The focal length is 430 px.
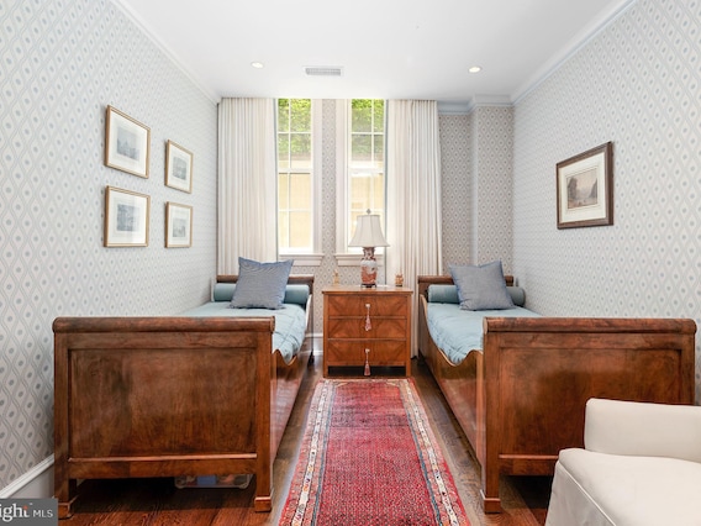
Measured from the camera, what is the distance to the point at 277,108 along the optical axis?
4.43m

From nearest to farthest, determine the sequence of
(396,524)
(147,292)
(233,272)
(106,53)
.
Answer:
1. (396,524)
2. (106,53)
3. (147,292)
4. (233,272)

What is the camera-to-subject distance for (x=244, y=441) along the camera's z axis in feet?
6.08

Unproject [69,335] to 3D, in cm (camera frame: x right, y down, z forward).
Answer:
(-115, 30, 181)

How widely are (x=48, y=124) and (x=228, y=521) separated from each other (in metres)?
1.94

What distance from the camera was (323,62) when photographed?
3.52 meters

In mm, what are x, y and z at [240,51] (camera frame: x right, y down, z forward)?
(-854, -1645, 3353)

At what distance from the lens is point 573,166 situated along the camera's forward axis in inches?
121

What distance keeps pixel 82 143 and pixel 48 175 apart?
0.32m

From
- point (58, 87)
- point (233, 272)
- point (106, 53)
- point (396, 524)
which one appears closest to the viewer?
point (396, 524)

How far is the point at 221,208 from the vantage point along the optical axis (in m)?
4.38

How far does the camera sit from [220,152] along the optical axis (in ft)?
14.4

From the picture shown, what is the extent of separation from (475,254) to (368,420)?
2223 millimetres

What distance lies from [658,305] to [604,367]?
748 mm

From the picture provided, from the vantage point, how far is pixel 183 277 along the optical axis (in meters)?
3.59

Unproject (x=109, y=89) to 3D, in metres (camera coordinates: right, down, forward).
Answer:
(-1.39, -1.00, 2.52)

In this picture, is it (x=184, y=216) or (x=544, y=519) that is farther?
(x=184, y=216)

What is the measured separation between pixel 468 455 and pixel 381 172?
3070 mm

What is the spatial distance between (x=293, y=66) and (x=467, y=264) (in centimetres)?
250

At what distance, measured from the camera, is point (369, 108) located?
4.60m

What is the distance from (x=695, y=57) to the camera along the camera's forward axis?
1976 mm

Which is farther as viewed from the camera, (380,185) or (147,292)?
(380,185)

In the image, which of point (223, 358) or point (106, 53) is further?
point (106, 53)
